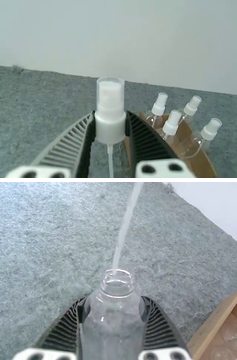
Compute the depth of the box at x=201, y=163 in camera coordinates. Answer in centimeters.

33 cm.

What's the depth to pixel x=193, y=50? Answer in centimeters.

49 cm.

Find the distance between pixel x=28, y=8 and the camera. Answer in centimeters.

40 cm.

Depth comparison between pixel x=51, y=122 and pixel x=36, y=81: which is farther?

Pixel x=36, y=81.

